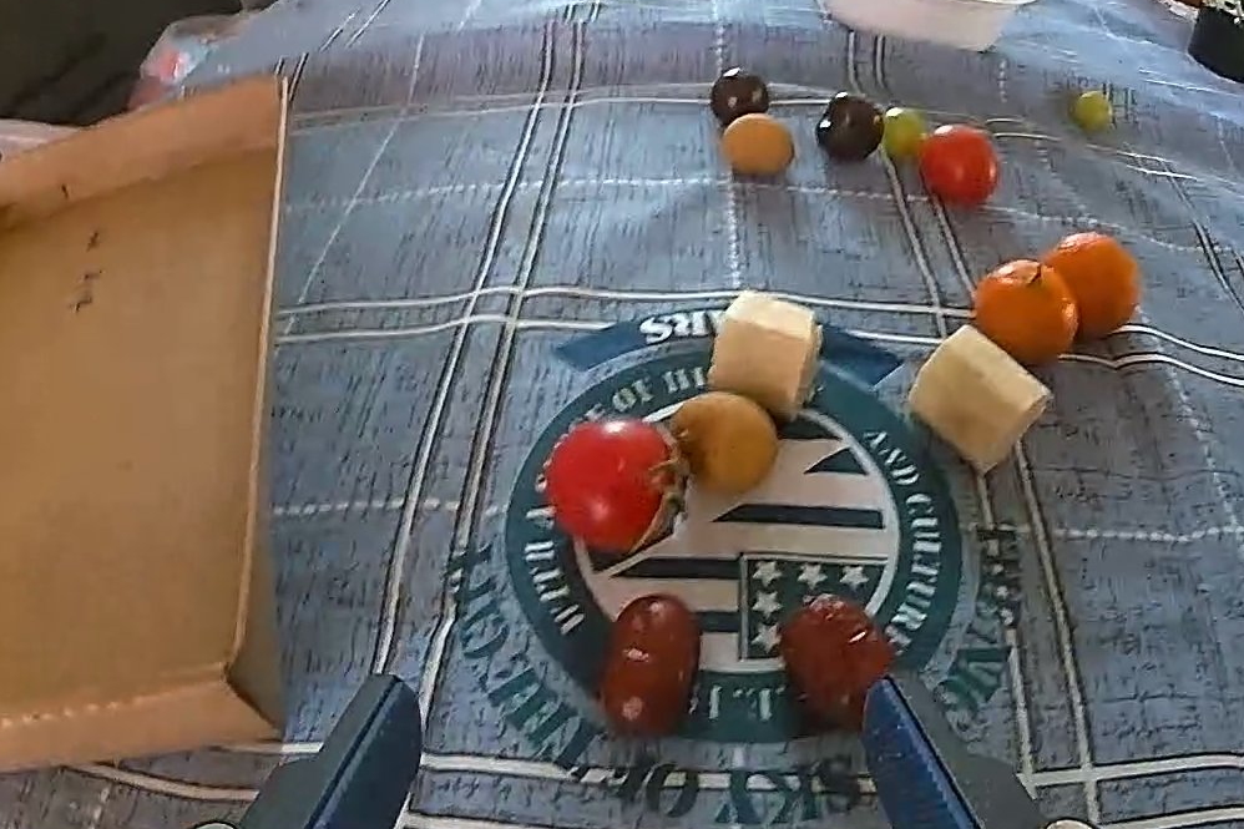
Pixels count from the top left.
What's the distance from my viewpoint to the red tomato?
17.6 centimeters
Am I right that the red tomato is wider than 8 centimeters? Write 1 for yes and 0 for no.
0
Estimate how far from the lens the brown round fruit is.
18.9 centimeters
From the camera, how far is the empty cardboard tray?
20.1 centimeters
